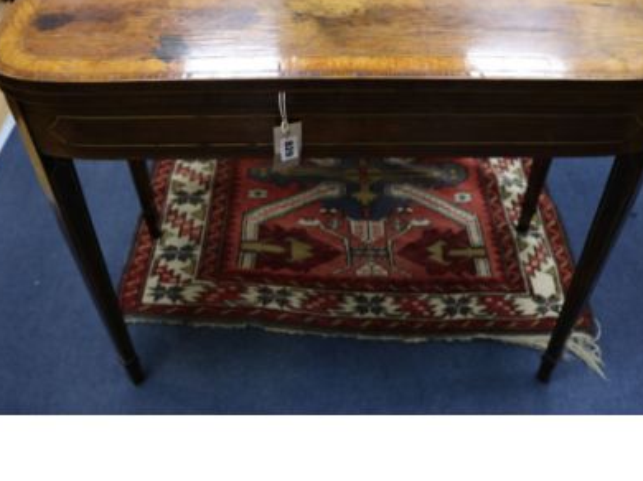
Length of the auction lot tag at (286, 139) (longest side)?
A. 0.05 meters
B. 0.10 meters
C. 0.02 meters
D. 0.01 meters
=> B. 0.10 meters
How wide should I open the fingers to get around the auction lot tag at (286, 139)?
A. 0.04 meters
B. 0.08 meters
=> A. 0.04 meters
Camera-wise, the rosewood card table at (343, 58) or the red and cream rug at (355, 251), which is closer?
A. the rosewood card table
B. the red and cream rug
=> A. the rosewood card table
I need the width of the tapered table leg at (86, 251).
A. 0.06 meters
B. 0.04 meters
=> B. 0.04 meters
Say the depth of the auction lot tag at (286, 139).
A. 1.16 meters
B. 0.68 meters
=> A. 1.16 meters
